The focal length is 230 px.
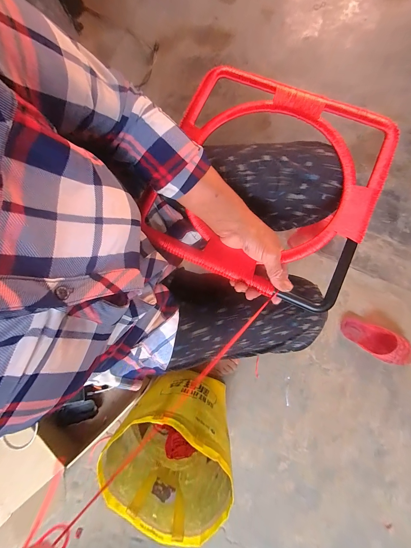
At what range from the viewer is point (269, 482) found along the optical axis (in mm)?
745

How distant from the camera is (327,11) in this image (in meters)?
0.834

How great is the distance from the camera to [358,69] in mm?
812

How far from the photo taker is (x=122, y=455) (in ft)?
1.952

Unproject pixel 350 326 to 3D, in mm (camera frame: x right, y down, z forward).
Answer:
(468, 160, 719)

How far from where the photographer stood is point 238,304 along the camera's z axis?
0.381m

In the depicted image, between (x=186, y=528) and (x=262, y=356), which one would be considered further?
(x=262, y=356)

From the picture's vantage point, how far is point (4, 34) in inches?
5.65

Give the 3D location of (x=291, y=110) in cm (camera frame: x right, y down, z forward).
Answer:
(14.4, -27.3, 33.6)

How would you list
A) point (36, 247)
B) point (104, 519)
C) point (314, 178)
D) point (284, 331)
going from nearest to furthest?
point (36, 247)
point (314, 178)
point (284, 331)
point (104, 519)

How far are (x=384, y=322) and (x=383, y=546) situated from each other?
0.632 metres

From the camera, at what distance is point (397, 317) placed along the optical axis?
2.340ft

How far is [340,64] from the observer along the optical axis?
81.3 cm

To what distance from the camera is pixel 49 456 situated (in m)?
0.674

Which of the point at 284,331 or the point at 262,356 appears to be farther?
the point at 262,356

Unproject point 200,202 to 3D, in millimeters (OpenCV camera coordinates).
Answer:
(-5, -104, 315)

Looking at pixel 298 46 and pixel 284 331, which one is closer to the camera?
pixel 284 331

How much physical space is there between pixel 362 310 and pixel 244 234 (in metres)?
0.629

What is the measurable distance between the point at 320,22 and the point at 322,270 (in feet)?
3.564

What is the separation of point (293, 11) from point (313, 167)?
1.127 metres

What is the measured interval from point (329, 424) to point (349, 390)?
0.122 meters

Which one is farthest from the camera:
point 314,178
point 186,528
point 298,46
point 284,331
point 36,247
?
point 298,46

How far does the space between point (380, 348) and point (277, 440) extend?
418mm
